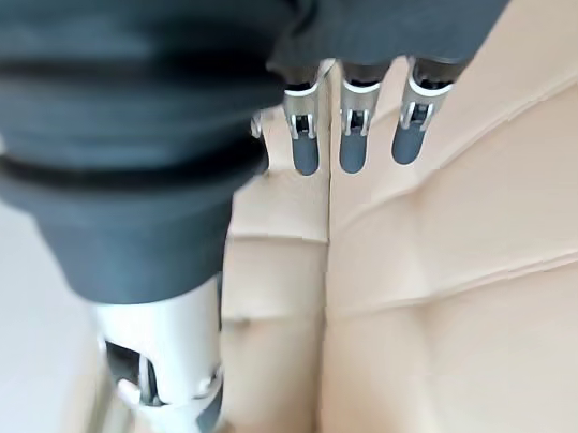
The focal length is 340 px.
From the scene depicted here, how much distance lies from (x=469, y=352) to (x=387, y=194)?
281mm

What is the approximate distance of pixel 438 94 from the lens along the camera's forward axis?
0.449 feet

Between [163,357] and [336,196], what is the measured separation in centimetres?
68.1

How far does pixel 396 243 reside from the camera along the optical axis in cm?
53.4

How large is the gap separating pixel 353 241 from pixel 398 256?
0.130 metres

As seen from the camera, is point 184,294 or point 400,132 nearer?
point 184,294

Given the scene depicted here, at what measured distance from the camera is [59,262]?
0.204 feet

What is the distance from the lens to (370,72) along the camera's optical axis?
127 millimetres

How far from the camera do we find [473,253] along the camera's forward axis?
1.348 feet

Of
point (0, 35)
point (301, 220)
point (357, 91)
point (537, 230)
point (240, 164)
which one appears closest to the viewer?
point (0, 35)

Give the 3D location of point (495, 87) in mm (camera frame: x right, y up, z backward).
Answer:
(261, 162, -442)

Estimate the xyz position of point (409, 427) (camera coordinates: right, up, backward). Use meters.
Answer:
(0.157, -0.276, -0.429)

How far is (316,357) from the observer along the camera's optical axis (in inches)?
25.87

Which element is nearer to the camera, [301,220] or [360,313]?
[360,313]

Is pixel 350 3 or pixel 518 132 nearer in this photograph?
pixel 350 3

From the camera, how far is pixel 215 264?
75 mm

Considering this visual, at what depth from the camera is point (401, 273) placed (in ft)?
1.667

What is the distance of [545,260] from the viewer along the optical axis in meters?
0.340

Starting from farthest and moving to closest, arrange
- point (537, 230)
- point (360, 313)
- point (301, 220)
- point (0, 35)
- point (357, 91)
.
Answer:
1. point (301, 220)
2. point (360, 313)
3. point (537, 230)
4. point (357, 91)
5. point (0, 35)

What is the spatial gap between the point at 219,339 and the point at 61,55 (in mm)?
83

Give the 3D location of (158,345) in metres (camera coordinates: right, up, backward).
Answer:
(-0.030, -0.029, -0.075)

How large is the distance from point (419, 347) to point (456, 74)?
41.2 cm

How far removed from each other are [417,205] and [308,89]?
1.408 ft
